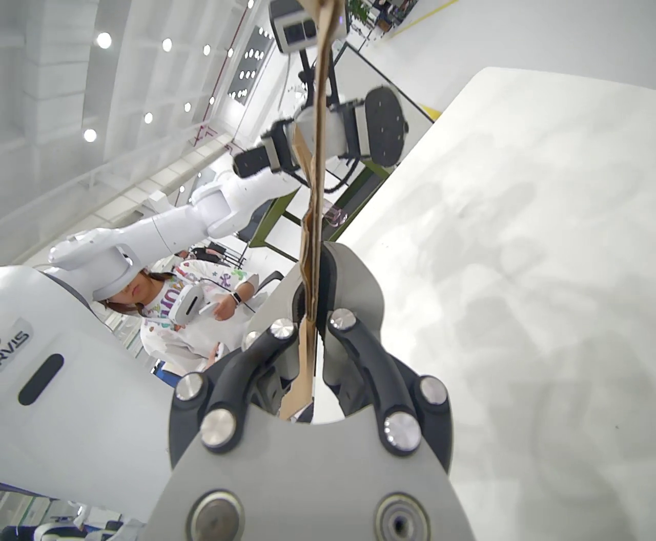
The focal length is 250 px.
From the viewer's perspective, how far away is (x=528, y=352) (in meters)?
0.199

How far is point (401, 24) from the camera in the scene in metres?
3.780

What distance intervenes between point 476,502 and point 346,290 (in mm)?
235

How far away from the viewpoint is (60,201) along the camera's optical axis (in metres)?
4.241

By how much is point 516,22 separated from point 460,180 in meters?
2.064

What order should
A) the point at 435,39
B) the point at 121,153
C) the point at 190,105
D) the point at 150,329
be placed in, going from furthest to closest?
the point at 190,105, the point at 121,153, the point at 435,39, the point at 150,329

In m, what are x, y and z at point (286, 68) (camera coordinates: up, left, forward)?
(4.575, 0.785, 5.626)

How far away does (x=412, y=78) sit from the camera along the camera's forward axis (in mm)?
2514

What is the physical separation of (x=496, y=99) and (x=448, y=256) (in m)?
0.284

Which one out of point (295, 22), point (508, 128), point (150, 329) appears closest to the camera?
point (295, 22)

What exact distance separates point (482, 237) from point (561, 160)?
113mm

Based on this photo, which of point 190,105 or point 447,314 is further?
point 190,105

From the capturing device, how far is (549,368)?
180 mm

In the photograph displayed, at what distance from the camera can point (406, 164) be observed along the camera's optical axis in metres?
0.548

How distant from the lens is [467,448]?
205 mm

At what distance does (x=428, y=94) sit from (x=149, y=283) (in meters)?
2.475

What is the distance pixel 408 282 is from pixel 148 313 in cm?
94.2

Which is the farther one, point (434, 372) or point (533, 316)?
point (434, 372)

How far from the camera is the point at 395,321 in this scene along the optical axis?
364 millimetres

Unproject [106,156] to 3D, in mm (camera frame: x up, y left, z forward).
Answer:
(2142, 4412, 4798)

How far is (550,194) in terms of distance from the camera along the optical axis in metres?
0.237

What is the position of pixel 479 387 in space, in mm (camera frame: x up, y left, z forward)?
(-121, -153, 221)
